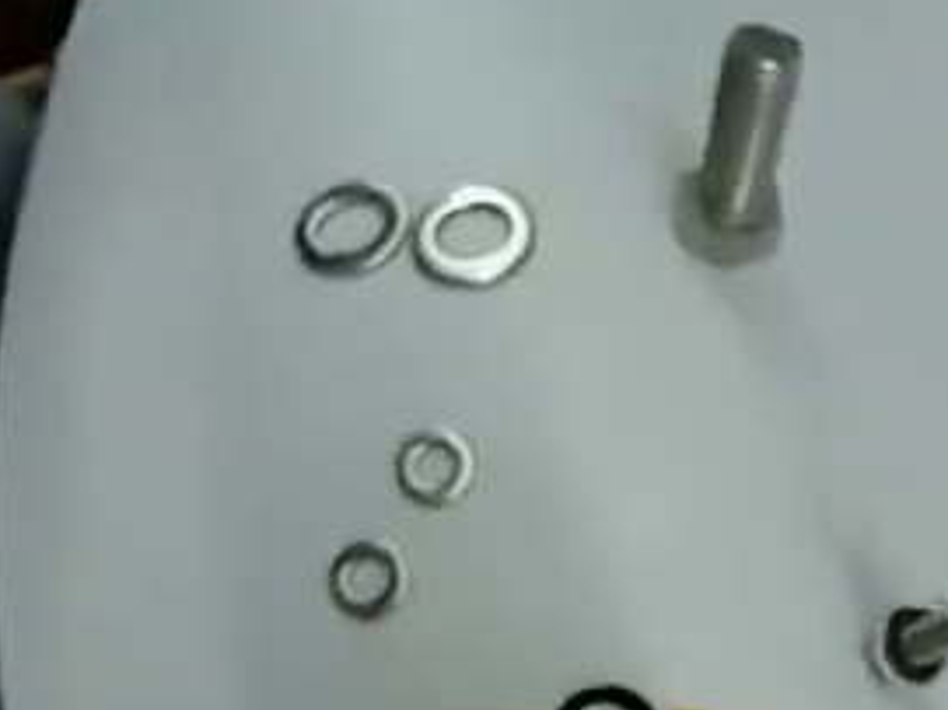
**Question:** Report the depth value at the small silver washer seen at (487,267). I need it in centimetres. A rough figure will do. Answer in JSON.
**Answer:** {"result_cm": 21}

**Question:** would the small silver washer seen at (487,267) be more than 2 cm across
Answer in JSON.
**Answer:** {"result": true}

